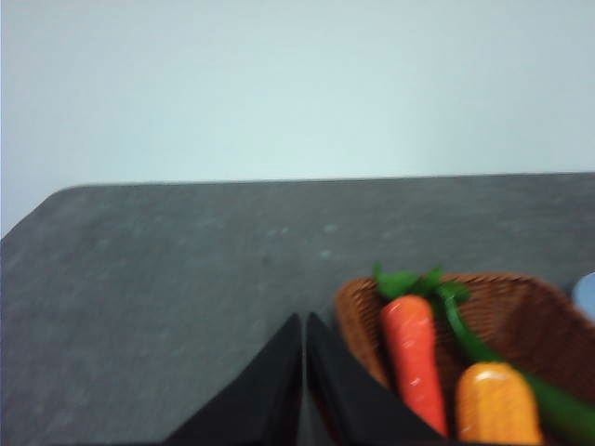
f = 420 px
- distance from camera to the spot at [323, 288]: 48.1 centimeters
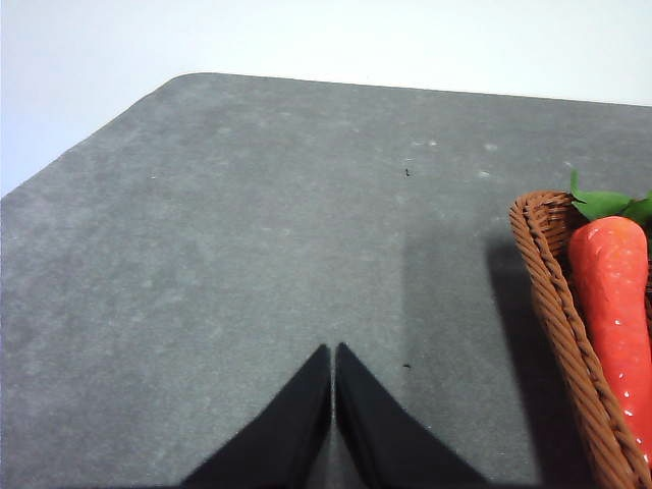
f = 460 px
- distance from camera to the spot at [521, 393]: 25.9 centimeters
